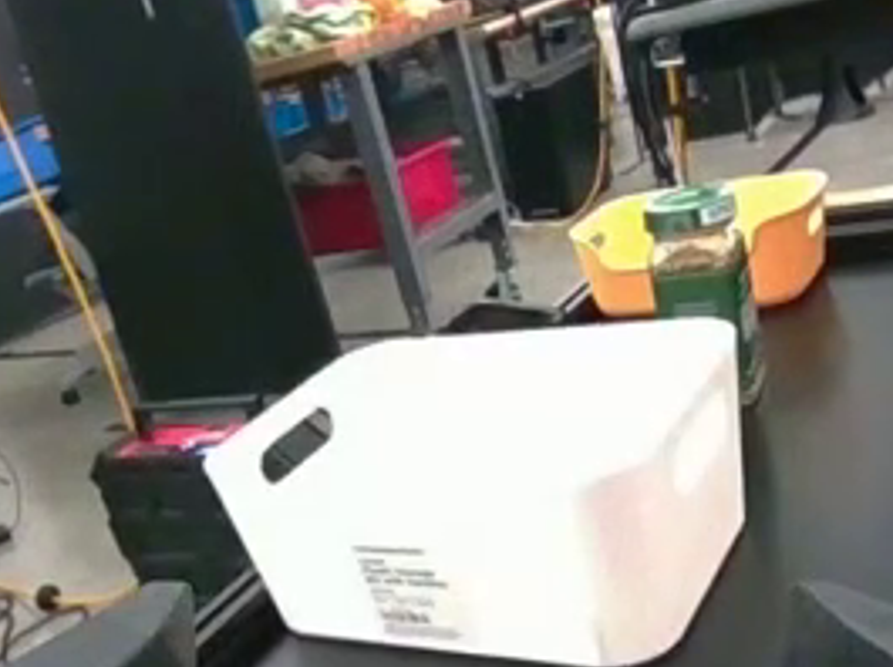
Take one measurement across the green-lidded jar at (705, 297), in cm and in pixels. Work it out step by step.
Physical size ≈ 4.4 cm
Endpoints: (659, 305), (749, 291)
Size in pixels = √((749 - 659)² + (305 - 291)²) = 91 px
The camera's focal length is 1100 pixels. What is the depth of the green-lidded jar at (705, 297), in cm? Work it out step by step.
Distance = focal length · physical size / size in pixels = 1100 · 4.4 / 91 = 53.2 cm
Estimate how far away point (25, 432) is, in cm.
386.4
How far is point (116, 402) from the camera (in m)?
3.929
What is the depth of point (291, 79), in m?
3.047
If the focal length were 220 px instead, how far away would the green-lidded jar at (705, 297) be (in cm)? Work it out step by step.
Distance = focal length · physical size / size in pixels = 220 · 4.4 / 91 = 10.6 cm
